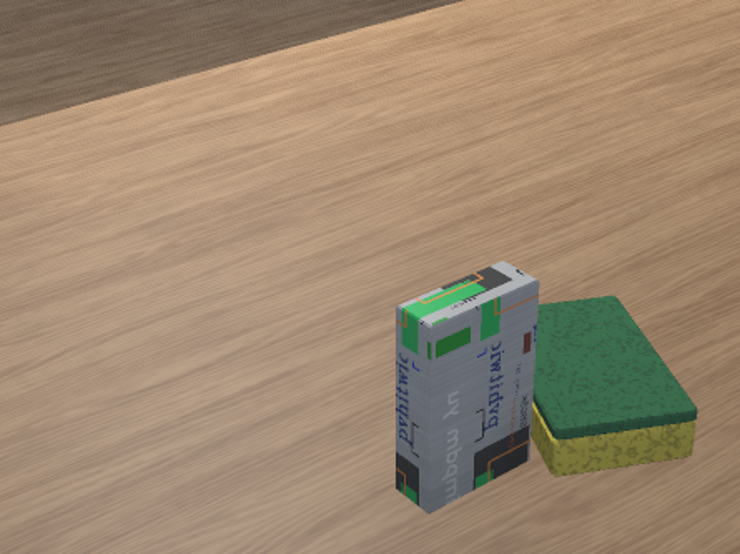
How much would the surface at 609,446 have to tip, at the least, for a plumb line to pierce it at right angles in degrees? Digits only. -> 89
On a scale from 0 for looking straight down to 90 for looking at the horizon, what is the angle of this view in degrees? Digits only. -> 60
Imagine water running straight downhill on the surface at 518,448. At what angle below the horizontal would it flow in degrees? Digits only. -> 90
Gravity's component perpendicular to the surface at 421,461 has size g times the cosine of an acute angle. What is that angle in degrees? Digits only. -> 90
